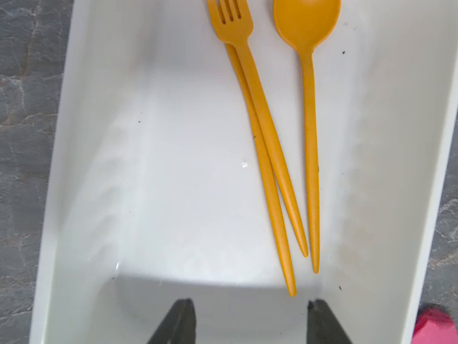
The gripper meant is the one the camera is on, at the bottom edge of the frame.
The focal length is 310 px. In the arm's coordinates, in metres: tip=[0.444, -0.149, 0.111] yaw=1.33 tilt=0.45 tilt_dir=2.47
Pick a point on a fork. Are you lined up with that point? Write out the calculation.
Fork: pixel (232, 16)
Going straight down, the gripper lands at: (213, 222)
Offset right in the picture ≈ 0.011 m
Offset up in the picture ≈ 0.115 m
Picture right, in the arm's axes = (cos(yaw), sin(yaw)) = (cos(1.33), sin(1.33)) = (0.238, 0.971)
Picture up, in the arm's axes = (-sin(yaw), cos(yaw)) = (-0.971, 0.238)
Move = offset right × picture right + offset up × picture up = 0.011 × (0.238, 0.971) + 0.115 × (-0.971, 0.238) = (-0.109, 0.038) m
New position = tip + move = (0.444, -0.149) + (-0.109, 0.038) = (0.335, -0.111) m
Distance to move = √((-0.109)² + 0.038²) = 0.115 m
Lined up (within 0.02 m)? 0.115 ≥ 0.02, so no
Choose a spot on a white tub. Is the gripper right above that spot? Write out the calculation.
White tub: pixel (69, 117)
Going straight down, the gripper lands at: (213, 222)
Offset right in the picture ≈ -0.059 m
Offset up in the picture ≈ 0.059 m
Picture right, in the arm's axes = (cos(yaw), sin(yaw)) = (cos(1.33), sin(1.33)) = (0.238, 0.971)
Picture up, in the arm's axes = (-sin(yaw), cos(yaw)) = (-0.971, 0.238)
Move = offset right × picture right + offset up × picture up = -0.059 × (0.238, 0.971) + 0.059 × (-0.971, 0.238) = (-0.071, -0.043) m
New position = tip + move = (0.444, -0.149) + (-0.071, -0.043) = (0.373, -0.192) m
Distance to move = √((-0.071)² + (-0.043)²) = 0.083 m
Lined up (within 0.02 m)? 0.083 ≥ 0.02, so no
